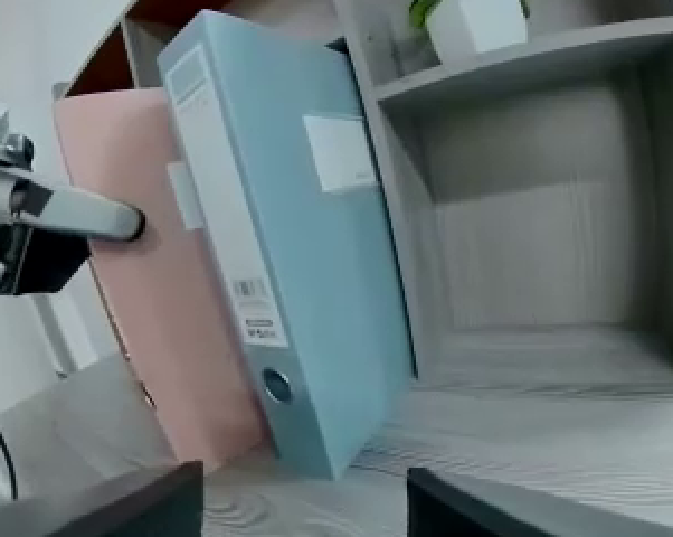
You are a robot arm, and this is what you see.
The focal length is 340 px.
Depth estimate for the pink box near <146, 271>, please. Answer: approximately 22.7 centimetres
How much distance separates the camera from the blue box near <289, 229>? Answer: approximately 20.6 centimetres
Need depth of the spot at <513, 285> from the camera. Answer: approximately 38.6 centimetres
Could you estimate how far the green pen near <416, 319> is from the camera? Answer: green pen not visible
